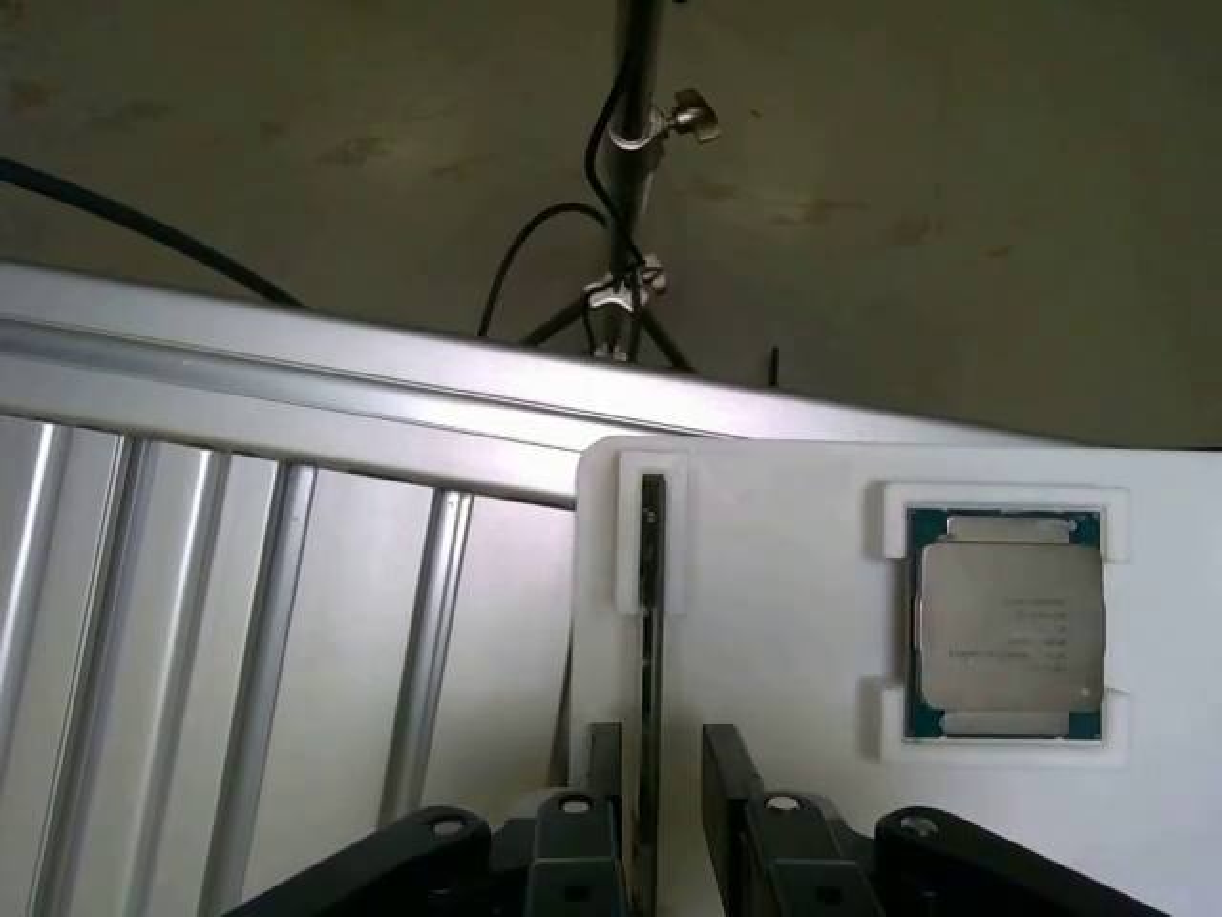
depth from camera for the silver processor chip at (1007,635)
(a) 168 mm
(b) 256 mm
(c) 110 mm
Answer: (a) 168 mm
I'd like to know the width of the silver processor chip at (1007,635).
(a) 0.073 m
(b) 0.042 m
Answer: (b) 0.042 m
